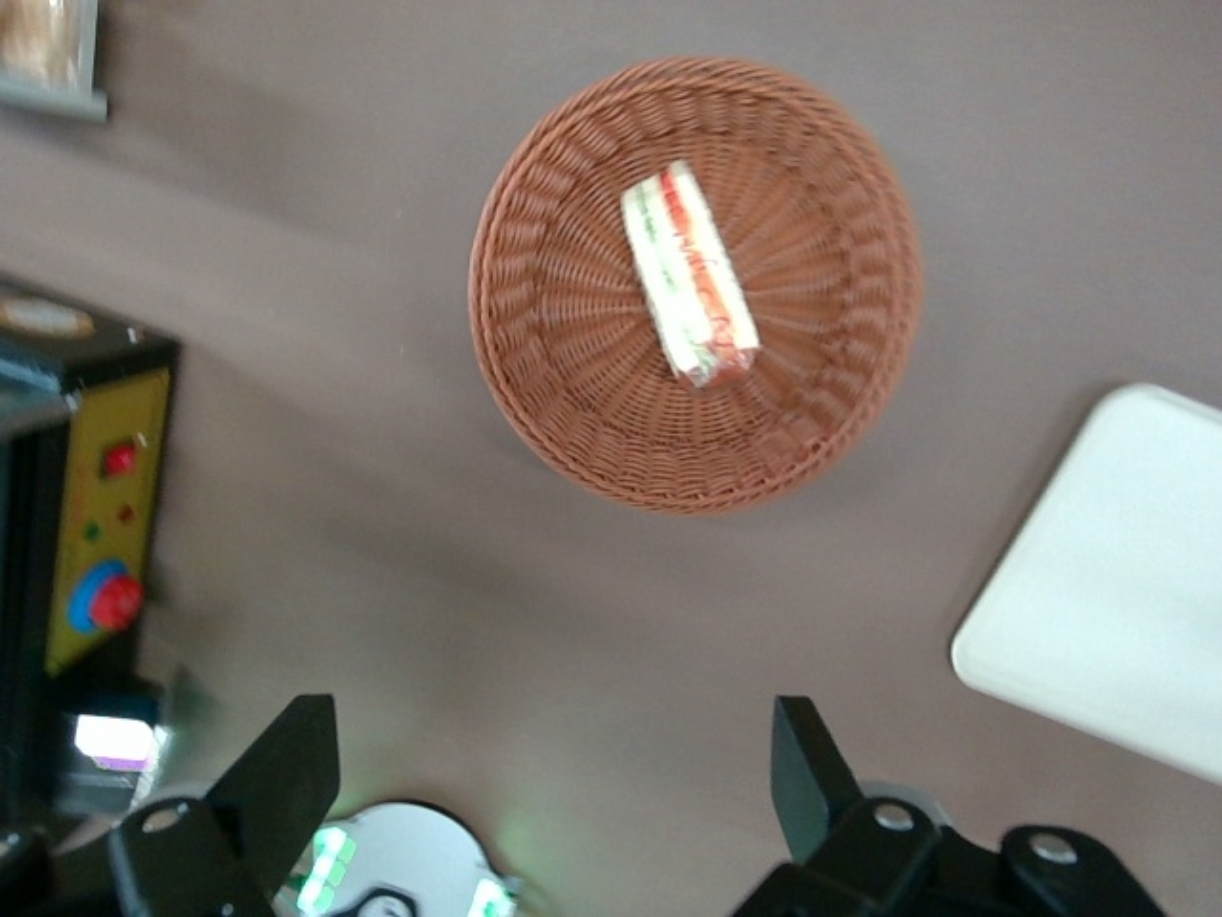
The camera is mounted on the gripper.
Question: Which of the sandwich and the tray is the camera farther from?
Answer: the tray

Question: How far off is the basket from whoever took this picture? Roughly is fine.
Answer: approximately 55 centimetres

Question: will need to grip the basket, how wide is it
Roughly is fine.
Answer: approximately 29 centimetres

